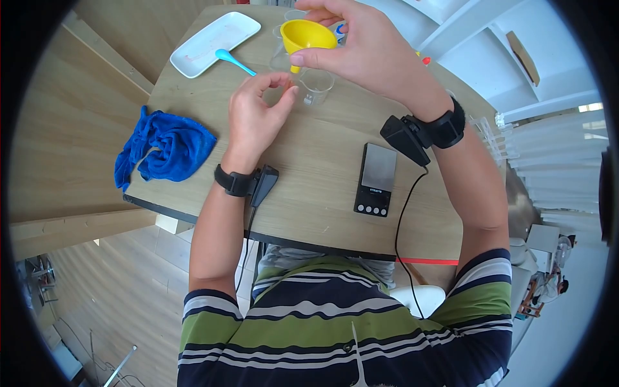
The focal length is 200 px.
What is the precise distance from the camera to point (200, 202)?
13.28 inches

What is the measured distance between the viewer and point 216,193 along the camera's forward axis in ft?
0.91

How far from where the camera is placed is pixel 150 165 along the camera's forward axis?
0.930 feet

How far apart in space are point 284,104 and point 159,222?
940mm

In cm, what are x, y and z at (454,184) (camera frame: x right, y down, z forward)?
(19.3, -1.5, 21.6)

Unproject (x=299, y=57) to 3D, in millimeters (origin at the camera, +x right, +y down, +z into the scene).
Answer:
(-11, -135, 159)

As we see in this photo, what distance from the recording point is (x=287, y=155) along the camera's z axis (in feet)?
1.21

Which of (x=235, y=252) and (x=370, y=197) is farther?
(x=370, y=197)

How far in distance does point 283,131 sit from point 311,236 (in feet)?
0.69

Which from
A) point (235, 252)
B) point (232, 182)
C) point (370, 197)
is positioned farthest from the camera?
point (370, 197)

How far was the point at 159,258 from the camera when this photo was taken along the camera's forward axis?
3.186ft

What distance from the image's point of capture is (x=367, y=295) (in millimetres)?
317

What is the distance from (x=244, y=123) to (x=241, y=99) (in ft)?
0.11

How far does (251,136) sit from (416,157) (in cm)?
21.1

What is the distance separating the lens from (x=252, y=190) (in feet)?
1.00

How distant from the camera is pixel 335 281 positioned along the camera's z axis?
36.0 centimetres

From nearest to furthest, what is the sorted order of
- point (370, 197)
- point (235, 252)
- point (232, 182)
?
point (232, 182)
point (235, 252)
point (370, 197)

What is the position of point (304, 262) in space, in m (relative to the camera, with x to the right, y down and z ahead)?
(-0.015, 0.158, 0.455)

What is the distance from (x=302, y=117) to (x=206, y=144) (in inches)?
7.61

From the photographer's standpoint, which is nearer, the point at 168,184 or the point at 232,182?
the point at 232,182

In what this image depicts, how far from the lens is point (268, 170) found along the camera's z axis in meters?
0.30

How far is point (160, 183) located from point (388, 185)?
46.7cm
